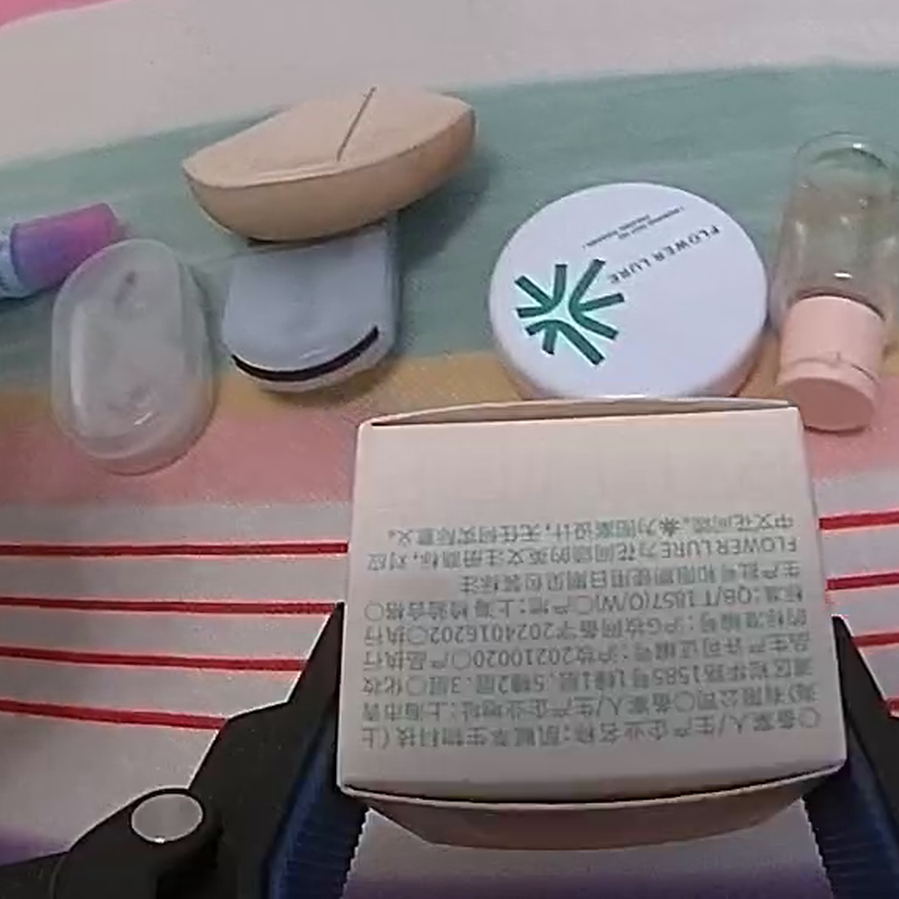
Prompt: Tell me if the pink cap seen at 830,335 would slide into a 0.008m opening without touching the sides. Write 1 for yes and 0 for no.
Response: 0

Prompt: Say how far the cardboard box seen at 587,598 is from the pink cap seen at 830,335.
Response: 0.103m

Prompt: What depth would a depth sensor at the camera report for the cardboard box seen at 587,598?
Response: 0.094m

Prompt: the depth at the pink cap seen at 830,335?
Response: 0.180m

